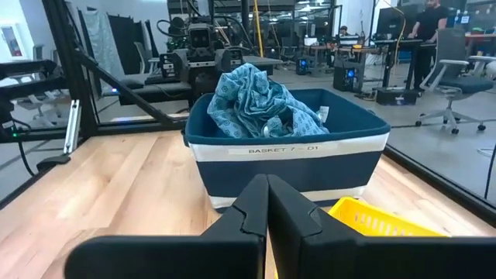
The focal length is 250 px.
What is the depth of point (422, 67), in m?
3.811
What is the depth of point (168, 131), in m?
0.736
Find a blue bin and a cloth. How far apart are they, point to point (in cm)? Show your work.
Blue bin: pixel (324, 163), depth ≈ 34.0 cm
Cloth: pixel (256, 111), depth ≈ 36.0 cm
Gap across the image ≈ 11.7 cm
Depth gap = 36.0 - 34.0 = 2.0 cm
Total distance = √(gap across the image² + depth gap²) = √(11.7² + 2.0²) = 11.9 cm
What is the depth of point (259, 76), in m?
0.375
